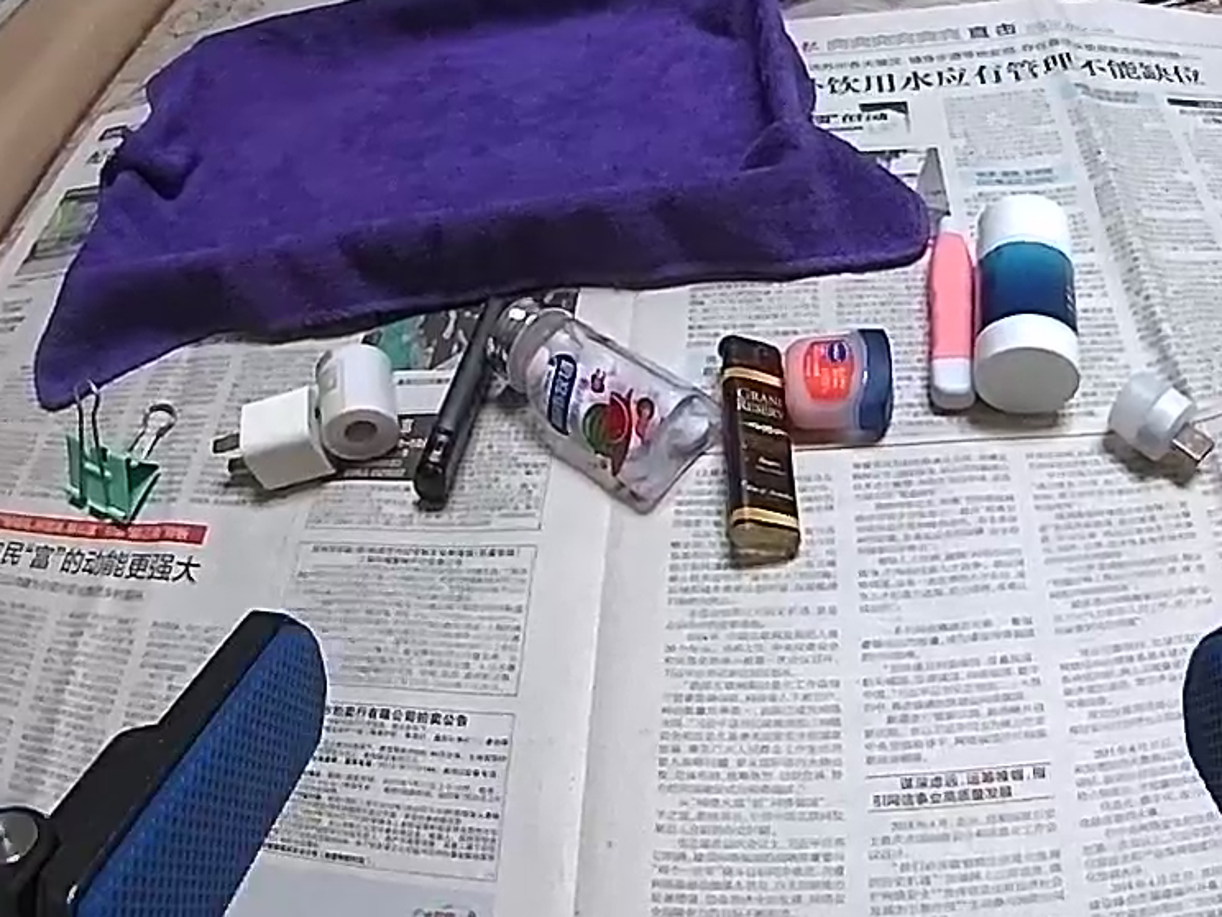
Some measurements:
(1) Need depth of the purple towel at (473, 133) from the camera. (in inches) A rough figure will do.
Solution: about 18 in
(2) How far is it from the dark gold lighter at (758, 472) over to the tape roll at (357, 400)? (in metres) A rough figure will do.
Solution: about 0.14 m
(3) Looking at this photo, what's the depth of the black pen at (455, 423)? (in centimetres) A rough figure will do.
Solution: about 34 cm
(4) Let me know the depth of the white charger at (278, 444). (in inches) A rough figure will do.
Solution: about 13 in
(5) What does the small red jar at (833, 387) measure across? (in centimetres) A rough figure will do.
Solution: about 4 cm
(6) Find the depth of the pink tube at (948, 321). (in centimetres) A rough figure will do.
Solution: about 35 cm
